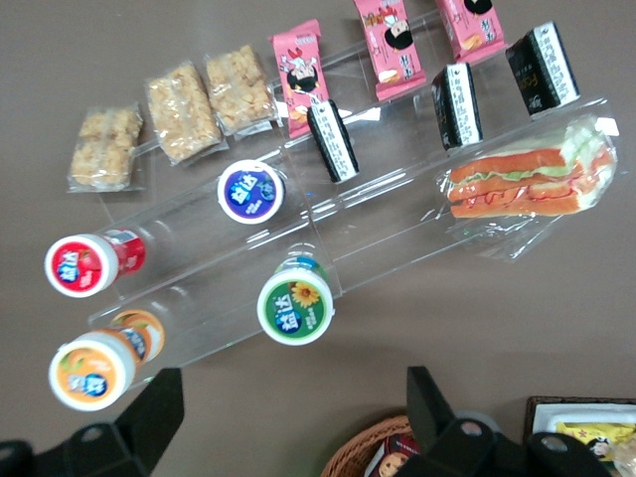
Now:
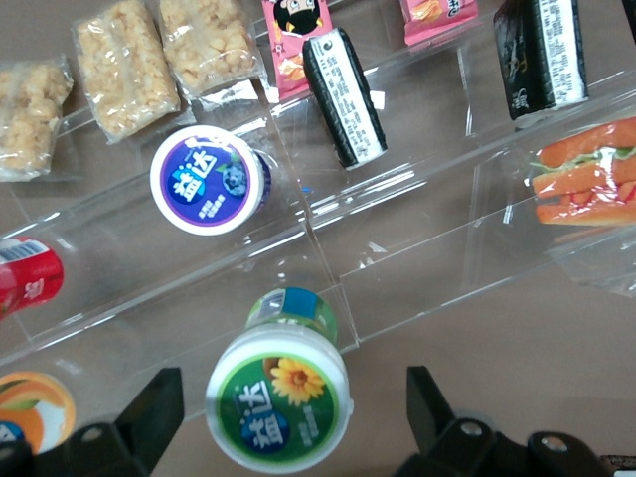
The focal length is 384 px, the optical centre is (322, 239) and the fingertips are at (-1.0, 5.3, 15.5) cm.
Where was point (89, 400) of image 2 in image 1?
[172, 329]
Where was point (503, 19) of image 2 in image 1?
[434, 87]
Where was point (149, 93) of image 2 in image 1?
[201, 131]
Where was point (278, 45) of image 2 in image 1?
[290, 99]
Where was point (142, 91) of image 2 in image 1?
[196, 130]
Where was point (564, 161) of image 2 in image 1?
[461, 180]
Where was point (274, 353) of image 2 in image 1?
[293, 280]
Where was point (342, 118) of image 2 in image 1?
[331, 153]
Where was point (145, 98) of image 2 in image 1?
[198, 134]
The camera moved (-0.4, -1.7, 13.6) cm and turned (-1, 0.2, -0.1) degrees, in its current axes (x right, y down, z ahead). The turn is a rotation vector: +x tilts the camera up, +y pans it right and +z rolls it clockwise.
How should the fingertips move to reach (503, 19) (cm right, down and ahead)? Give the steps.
Same point in image 1: (434, 87)
Lens distortion: small
Without the rotation = (434, 87) rotated by (1, -0.2, 0.1) degrees = (434, 80)
Shift in x = 434 - 503 = -69 px
Pixels from centre = 434 - 322 = 112 px
Depth = (focal length * move right - pixels from centre * move ahead) / shift = (384 * (-0.4) - 112 * 13.6) / (-69) = (-153.6 - 1523.2) / (-69) = -1676.8 / (-69) = 24.3 cm
Right of the camera ≈ 11.5 cm
Down from the camera ≈ -14.1 cm
From the fingertips = (right, down, depth) - fingertips = (11.5, -14.1, 24.3) - (-1.0, 5.3, 15.5) = (12.5, -19.4, 8.8) cm
Between the fingers? no
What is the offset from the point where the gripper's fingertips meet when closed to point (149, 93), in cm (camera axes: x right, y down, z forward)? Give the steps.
Same point in image 1: (201, 131)
Lens distortion: small
Without the rotation = (201, 131) rotated by (1, -0.2, 0.1) degrees = (199, 123)
Shift in x = 199 - 149 = 50 px
Pixels from centre = 199 - 322 = -123 px
Depth = (focal length * move right - pixels from centre * move ahead) / shift = (384 * (-0.4) - (-123) * 13.6) / 50 = (-153.6 - (-1672.8)) / 50 = 1519.2 / 50 = 30.4 cm
Right of the camera = (x - centre x) * depth / focal length = (149 - 322) * 30.4 / 384 = -13.7 cm
Down from the camera = (y - centre y) * depth / focal length = (93 - 239) * 30.4 / 384 = -11.6 cm
From the fingertips = (right, down, depth) - fingertips = (-13.7, -11.6, 30.4) - (-1.0, 5.3, 15.5) = (-12.7, -16.9, 14.9) cm
Between the fingers? no
